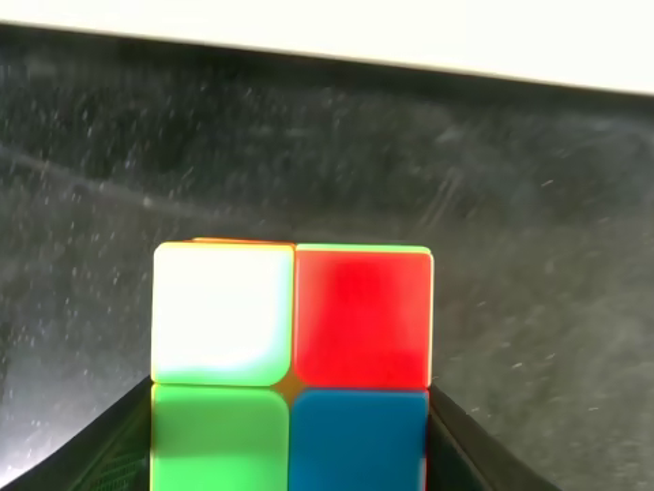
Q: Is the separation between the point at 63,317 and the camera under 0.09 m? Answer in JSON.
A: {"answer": false}
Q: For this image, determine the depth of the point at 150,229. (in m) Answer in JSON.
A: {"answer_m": 0.185}
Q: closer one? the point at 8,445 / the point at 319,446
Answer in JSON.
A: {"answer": "point at 319,446"}
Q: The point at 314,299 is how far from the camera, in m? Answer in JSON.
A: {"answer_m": 0.083}
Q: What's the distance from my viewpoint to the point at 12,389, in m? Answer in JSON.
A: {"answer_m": 0.163}
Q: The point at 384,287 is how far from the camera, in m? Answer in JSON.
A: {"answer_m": 0.084}
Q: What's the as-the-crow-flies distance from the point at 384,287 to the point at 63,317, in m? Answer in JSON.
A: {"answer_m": 0.147}
